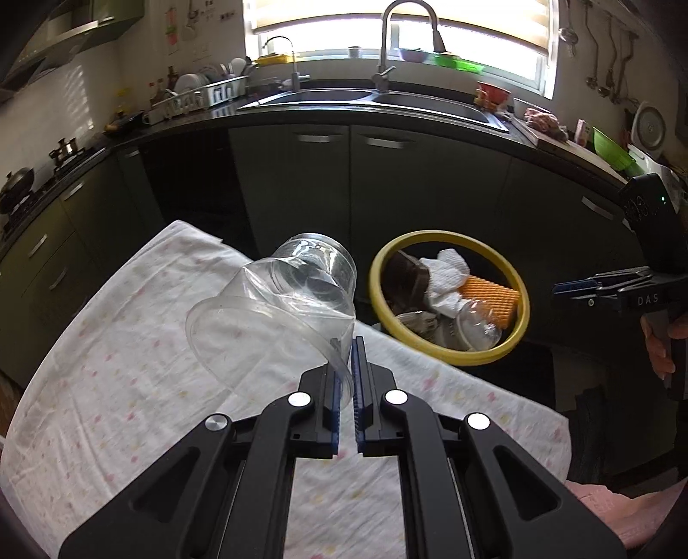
what is distance of the cloth-covered bench at [129, 353] to the camera
Use a full sentence.
Seen from the camera, the cloth-covered bench at [129, 353] lies at a depth of 20.2 cm.
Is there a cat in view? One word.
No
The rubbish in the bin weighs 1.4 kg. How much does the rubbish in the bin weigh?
The rubbish in the bin weighs 1.4 kg.
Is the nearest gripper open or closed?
The nearest gripper is nearly closed, with its jaws gripping the rim of a clear plastic cup.
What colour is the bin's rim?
The bin's rim is yellow.
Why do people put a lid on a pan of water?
To make it boil faster
